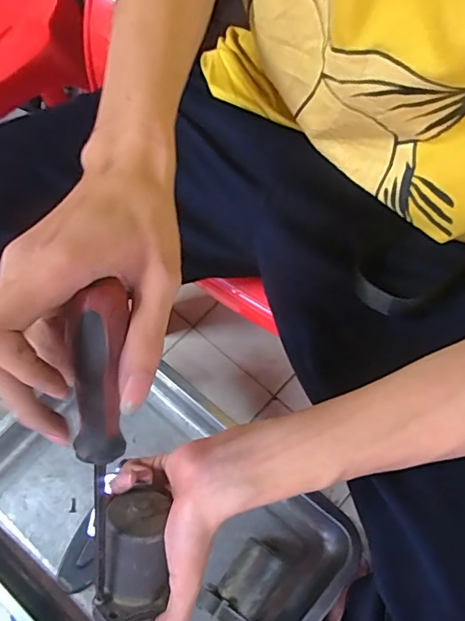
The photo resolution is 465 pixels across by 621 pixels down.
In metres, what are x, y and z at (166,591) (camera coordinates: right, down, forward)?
(-0.048, 0.206, 0.340)

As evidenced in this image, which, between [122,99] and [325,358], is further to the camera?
[325,358]

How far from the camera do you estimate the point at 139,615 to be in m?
0.33

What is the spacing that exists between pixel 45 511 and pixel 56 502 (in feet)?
0.05

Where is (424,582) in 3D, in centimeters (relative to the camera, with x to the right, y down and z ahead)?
(11.1, 15.7, 27.0)

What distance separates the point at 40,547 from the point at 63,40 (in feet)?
2.15

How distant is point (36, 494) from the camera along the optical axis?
0.55m

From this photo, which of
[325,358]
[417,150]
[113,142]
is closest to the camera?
[113,142]

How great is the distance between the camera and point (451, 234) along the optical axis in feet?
1.09

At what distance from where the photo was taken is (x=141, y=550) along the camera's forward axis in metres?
0.31

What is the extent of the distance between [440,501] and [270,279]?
218mm

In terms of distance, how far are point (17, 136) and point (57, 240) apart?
25.0cm

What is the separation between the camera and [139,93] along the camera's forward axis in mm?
293

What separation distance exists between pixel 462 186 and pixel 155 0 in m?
0.21

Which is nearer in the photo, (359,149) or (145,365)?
(145,365)

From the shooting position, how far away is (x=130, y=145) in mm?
279

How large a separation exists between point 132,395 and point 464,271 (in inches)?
9.73

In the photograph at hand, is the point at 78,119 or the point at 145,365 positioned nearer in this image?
the point at 145,365

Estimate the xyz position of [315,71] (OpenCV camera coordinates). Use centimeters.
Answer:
(5.1, -14.5, 32.8)

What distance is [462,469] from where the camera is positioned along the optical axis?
0.30 metres

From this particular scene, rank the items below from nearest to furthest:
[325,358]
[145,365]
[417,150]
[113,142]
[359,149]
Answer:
[145,365] < [113,142] < [417,150] < [359,149] < [325,358]

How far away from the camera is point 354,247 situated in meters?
0.40

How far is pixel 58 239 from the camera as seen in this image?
0.23 m
